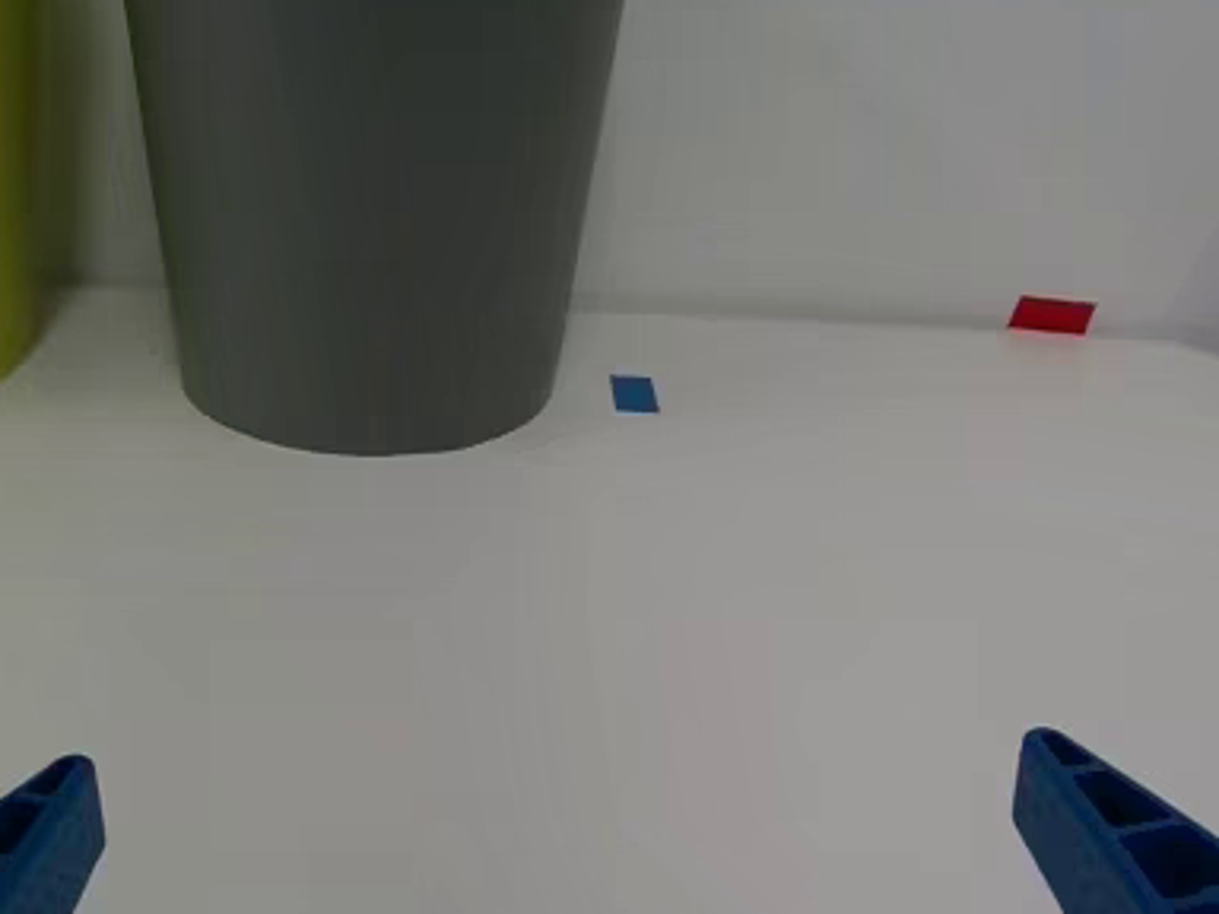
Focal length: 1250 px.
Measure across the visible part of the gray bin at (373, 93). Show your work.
Real size: about 16.3 cm
Opposite edges: (141, 99), (593, 142)
Size in pixels = sqrt((593 - 141)^2 + (142 - 99)^2) = 454 px
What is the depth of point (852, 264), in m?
0.651
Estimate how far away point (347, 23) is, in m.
0.389
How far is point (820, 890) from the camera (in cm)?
29.2
